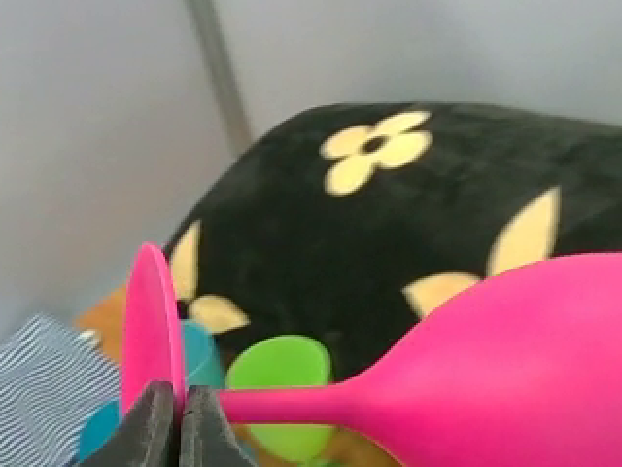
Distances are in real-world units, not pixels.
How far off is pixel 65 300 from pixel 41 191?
165mm

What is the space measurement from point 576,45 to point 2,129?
64.9 centimetres

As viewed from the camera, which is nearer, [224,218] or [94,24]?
[224,218]

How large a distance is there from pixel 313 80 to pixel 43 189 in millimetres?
388

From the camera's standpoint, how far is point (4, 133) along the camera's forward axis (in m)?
0.92

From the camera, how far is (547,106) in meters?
0.83

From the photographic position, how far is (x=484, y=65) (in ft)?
2.80

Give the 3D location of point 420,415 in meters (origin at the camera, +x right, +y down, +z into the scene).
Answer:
(0.023, 0.039, 0.165)

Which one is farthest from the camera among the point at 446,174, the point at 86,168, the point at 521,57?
the point at 86,168

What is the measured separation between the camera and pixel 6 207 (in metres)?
0.94

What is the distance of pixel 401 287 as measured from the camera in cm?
61.8

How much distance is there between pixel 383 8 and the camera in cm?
89.9

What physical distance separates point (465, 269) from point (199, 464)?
1.664ft

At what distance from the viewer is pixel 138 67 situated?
1.04 m

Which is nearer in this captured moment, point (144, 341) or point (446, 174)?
point (144, 341)

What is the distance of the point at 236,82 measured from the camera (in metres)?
1.15

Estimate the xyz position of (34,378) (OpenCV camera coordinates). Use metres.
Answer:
(-0.348, 0.181, 0.905)
